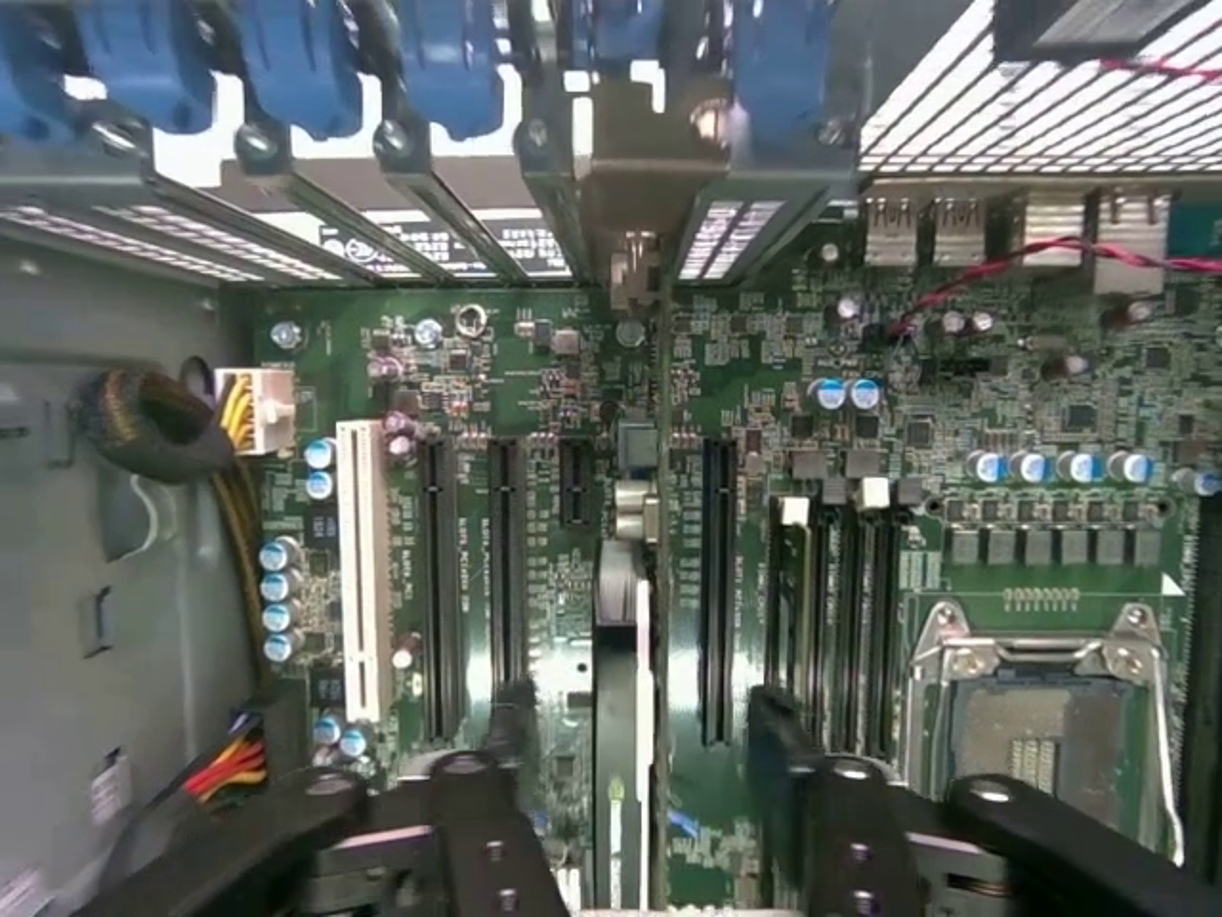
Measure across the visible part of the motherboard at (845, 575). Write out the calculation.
Real size ≈ 27.1 cm
Opposite edges: (267, 611), (1195, 554)
Apparent size = √((1195 − 267)² + (611 − 554)²) = 930 px
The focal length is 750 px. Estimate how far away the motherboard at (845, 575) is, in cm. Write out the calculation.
Distance from the camera = focal length × real size ÷ apparent size = 750 × 27.1 ÷ 930 = 21.9 cm
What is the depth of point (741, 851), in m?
0.229
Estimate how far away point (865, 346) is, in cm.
21.3
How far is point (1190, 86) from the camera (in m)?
0.119
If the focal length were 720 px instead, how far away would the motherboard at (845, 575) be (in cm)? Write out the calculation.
Distance from the camera = focal length × real size ÷ apparent size = 720 × 27.1 ÷ 930 = 21.0 cm
